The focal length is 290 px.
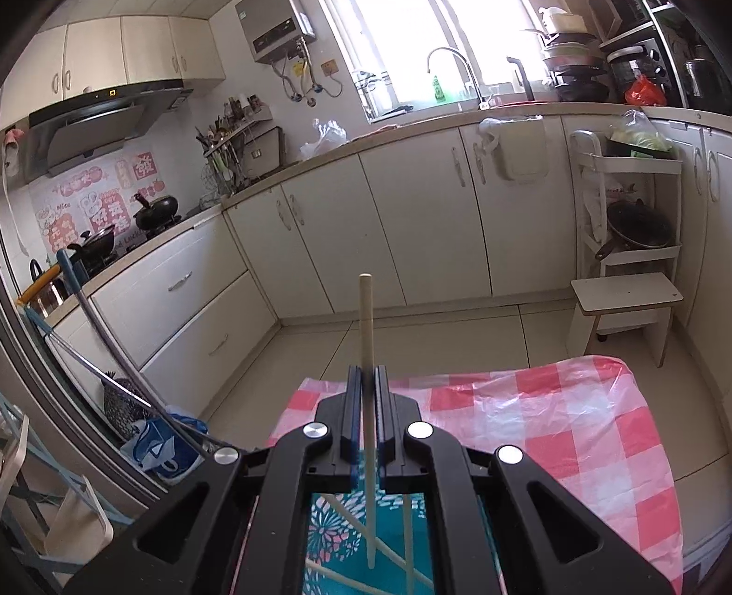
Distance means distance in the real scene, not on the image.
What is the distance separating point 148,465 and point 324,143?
4.287 ft

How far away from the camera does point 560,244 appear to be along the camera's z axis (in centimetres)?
86.7

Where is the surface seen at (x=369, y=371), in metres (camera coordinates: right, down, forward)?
(0.002, 0.030, 0.112)

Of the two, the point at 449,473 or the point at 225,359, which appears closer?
the point at 449,473

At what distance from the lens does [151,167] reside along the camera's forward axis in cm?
127.7

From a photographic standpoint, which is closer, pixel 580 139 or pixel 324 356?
pixel 580 139

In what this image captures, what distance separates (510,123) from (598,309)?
55.6 centimetres

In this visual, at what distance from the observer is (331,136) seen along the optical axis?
112.3 centimetres

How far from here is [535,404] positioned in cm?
27.4

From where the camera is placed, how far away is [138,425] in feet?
1.788

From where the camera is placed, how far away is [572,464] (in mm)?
195

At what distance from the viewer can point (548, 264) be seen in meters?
0.926

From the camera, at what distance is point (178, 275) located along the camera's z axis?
1007 mm

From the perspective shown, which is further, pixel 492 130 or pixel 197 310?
pixel 197 310

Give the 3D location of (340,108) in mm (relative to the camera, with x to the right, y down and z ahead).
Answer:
(-143, -1036, 1319)

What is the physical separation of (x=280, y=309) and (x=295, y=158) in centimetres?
88.6

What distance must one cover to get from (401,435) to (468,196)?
0.976 metres
